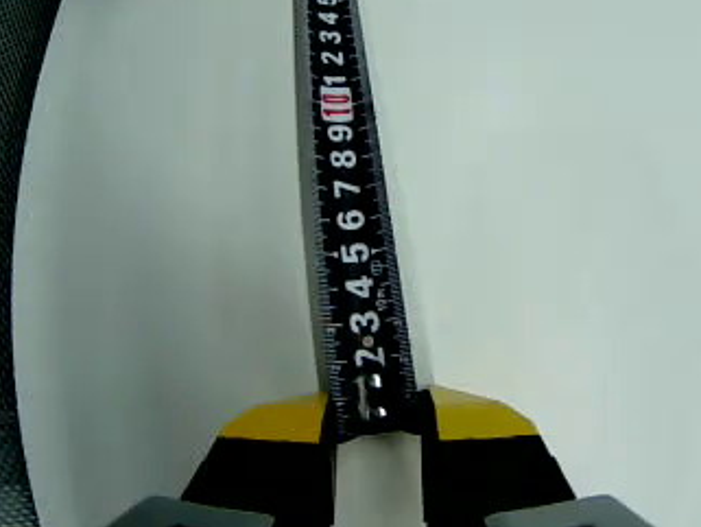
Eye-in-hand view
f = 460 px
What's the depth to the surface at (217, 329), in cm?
14.4
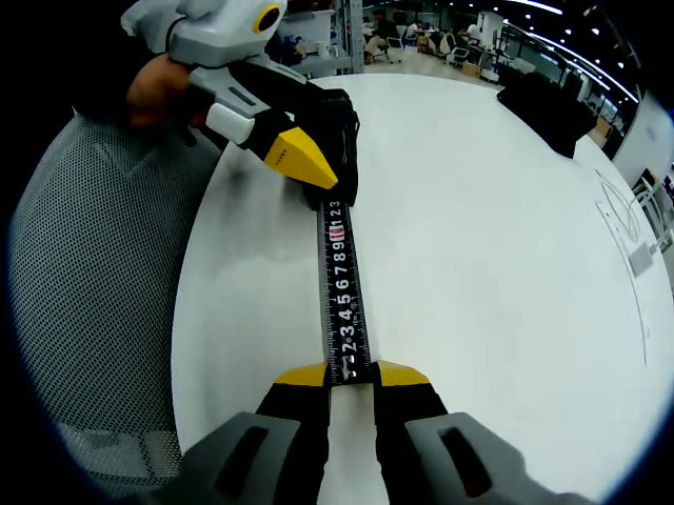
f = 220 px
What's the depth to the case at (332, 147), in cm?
14.1
